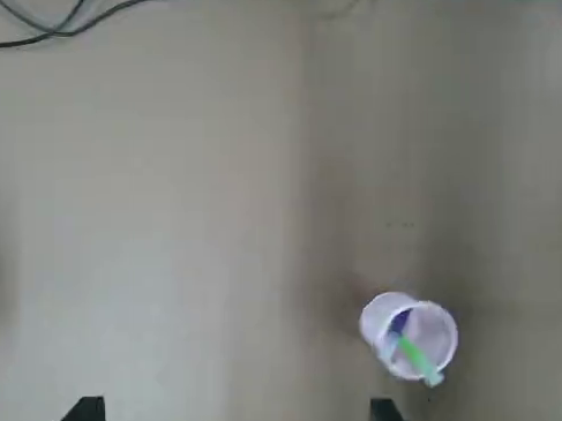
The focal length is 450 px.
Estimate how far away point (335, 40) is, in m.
0.573
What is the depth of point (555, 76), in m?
0.591
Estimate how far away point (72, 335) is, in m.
0.589
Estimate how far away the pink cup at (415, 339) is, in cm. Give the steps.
True size ≈ 12.0 cm
Edges: (374, 298), (443, 367)
Size in pixels = √((443 − 374)² + (367 − 298)²) = 98 px
Distance from the camera = focal length × true size / size in pixels = 450 × 12.0 / 98 = 55.1 cm
